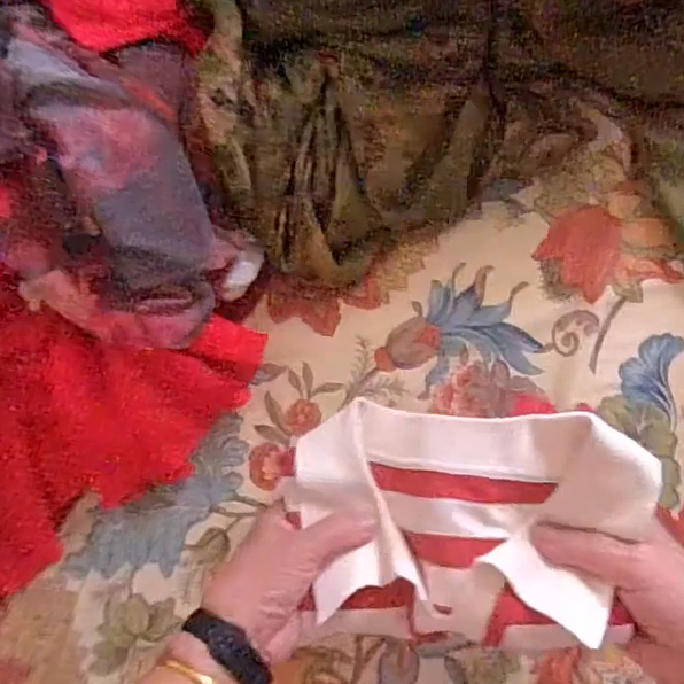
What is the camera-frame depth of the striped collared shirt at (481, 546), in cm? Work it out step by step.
Opposite edges: (284, 500), (657, 523)
True span parallel to the image plane ≈ 23.9 cm
Span in the image = sqrt((657 - 284)^2 + (523 - 500)^2) = 374 px
Focal length ≈ 650 px
Depth = focal length * true span / span in the image = 650 * 23.9 / 374 = 41.5 cm
